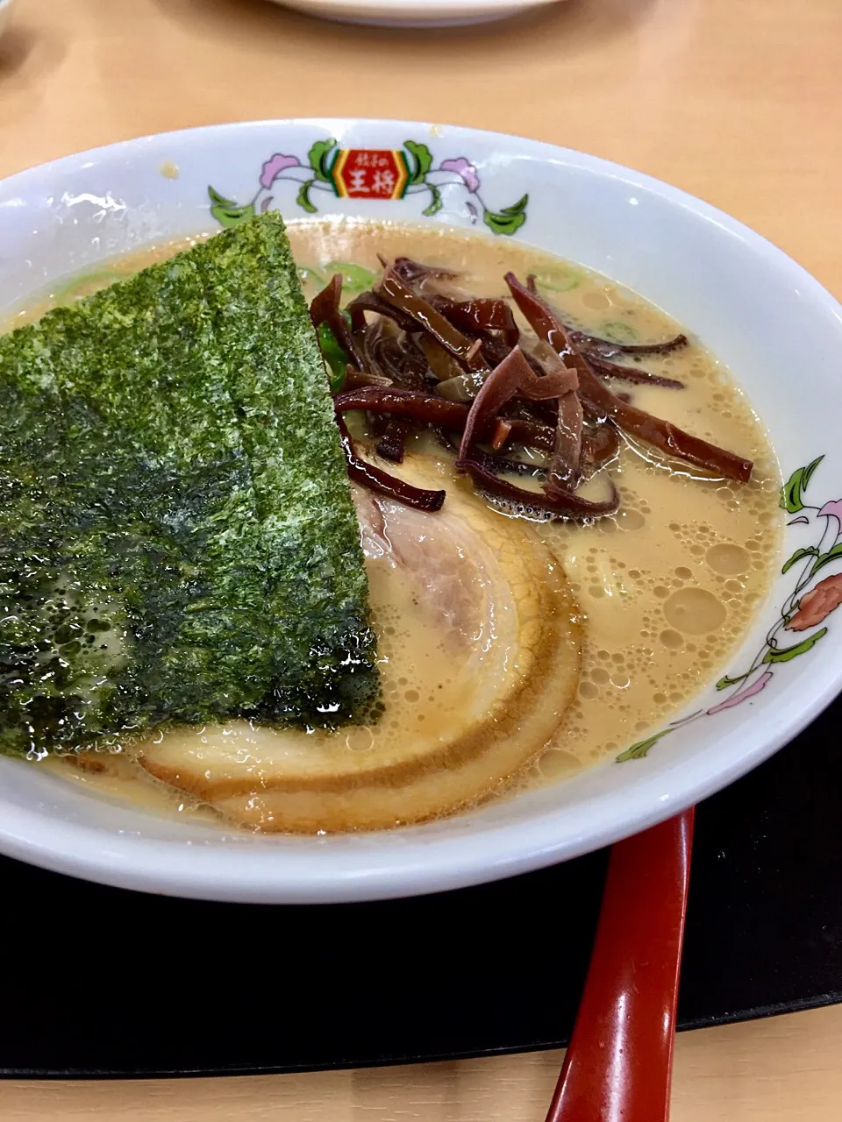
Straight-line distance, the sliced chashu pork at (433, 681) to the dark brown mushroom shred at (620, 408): 72mm.
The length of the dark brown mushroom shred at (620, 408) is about 61mm.
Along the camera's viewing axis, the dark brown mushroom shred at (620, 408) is 218mm out.
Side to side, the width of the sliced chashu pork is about 65mm.
